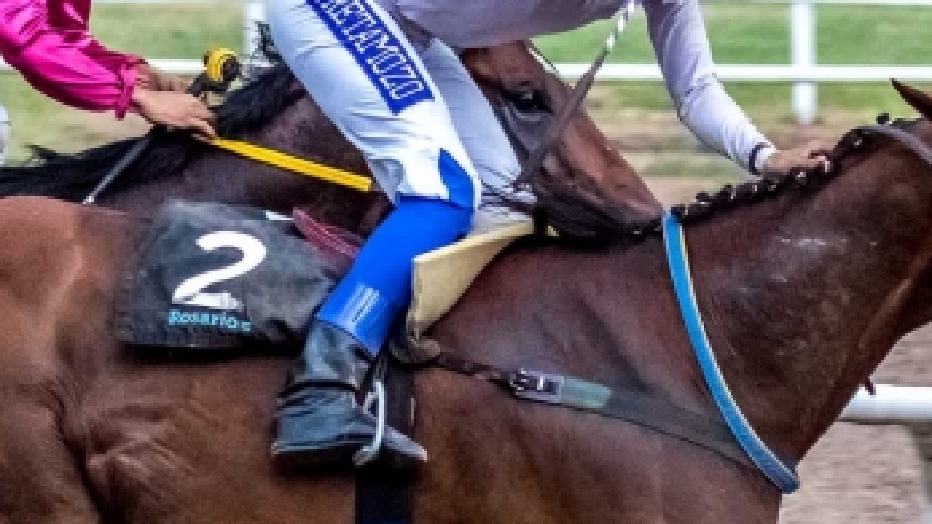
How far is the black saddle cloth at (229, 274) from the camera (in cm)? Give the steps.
Edges: (130, 276), (340, 274)
Real size ≈ 32.9 cm
Size in the image = √((340 - 130)² + (276 - 274)²) = 210 px
Focal length ≈ 5720 px
Distance = focal length · real size / size in the image = 5720 · 32.9 / 210 = 896.1 cm
